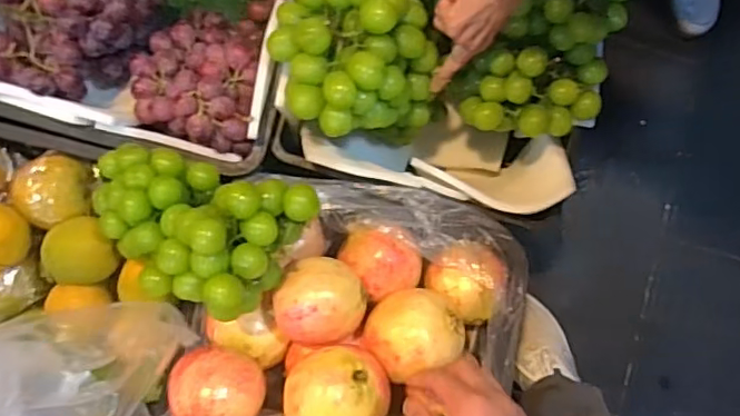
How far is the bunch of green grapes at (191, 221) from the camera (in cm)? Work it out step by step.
Endpoints: (97, 162), (317, 217)
Real size ≈ 20.6 cm
Size in pixels = √((317 - 97)² + (217 - 162)²) = 227 px
Focal length ≈ 610 px
Depth = focal length · real size / size in pixels = 610 · 20.6 / 227 = 55.4 cm
